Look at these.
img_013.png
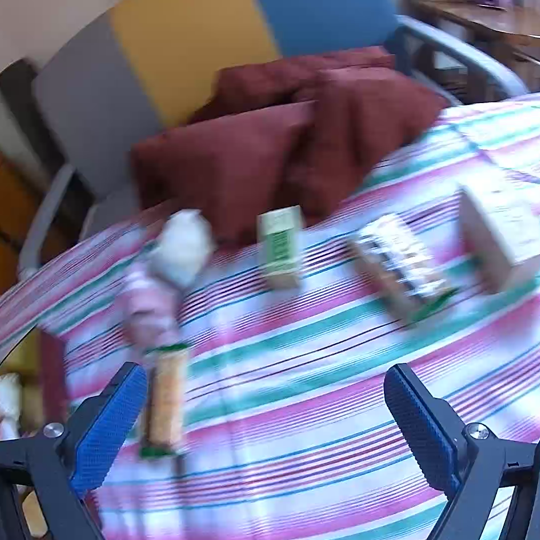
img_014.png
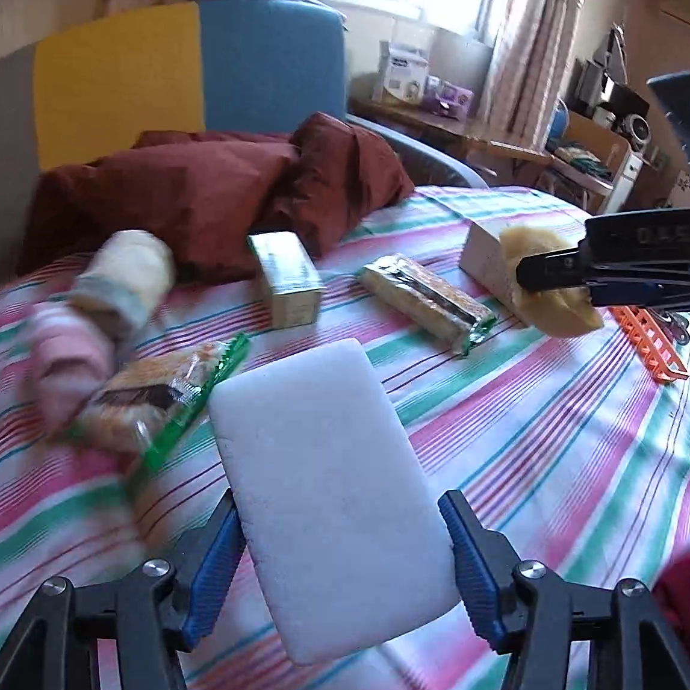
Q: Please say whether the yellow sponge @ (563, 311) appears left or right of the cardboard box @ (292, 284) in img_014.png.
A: right
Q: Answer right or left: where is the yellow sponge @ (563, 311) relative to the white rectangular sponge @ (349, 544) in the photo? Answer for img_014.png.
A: right
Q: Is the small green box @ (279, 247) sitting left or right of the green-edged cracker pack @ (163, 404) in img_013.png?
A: right
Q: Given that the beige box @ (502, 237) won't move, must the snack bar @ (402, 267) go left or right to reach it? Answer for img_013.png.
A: right
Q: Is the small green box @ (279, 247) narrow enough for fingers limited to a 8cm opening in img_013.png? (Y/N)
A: Y
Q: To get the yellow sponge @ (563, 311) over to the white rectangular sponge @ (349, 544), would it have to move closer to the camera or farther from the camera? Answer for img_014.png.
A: closer
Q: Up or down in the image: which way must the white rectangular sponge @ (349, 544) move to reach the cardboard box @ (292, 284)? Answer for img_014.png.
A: up
